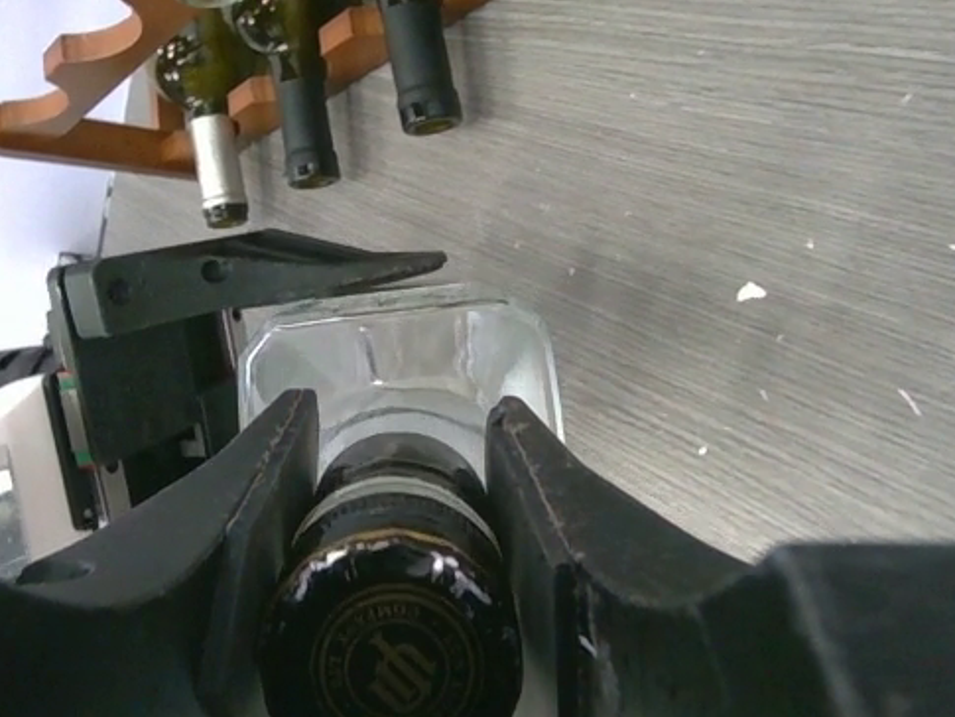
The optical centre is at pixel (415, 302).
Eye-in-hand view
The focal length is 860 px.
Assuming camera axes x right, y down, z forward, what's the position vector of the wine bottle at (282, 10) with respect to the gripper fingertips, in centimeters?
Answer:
(-7.0, -17.7, 31.6)
